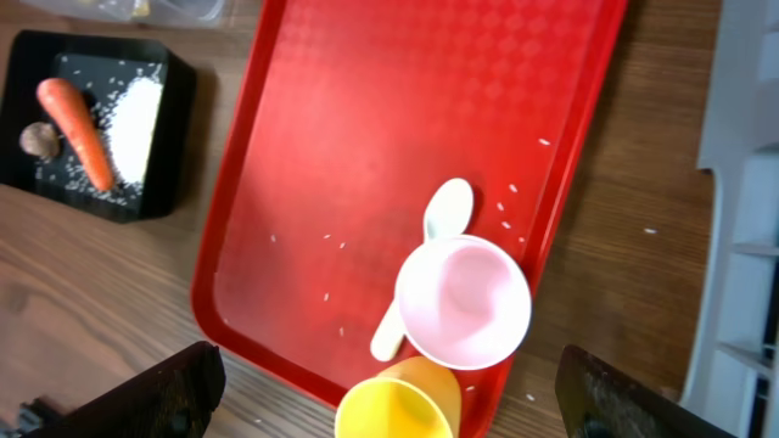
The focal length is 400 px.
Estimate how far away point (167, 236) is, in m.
0.422
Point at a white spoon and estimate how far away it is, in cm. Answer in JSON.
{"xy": [450, 207], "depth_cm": 30.1}
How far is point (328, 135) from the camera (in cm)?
35.3
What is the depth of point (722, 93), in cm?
23.9
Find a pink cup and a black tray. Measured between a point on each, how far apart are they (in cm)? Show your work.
Pink cup: pixel (460, 286), depth ≈ 30.3 cm
Black tray: pixel (99, 61), depth ≈ 46.7 cm
Offset across the image ≈ 46.6 cm
Depth offset = 46.7 - 30.3 = 16.4 cm
Total distance = sqrt(offset across the image^2 + depth offset^2) = sqrt(46.6^2 + 16.4^2) = 49.4 cm
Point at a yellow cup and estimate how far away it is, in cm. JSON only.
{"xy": [402, 405], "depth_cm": 31.4}
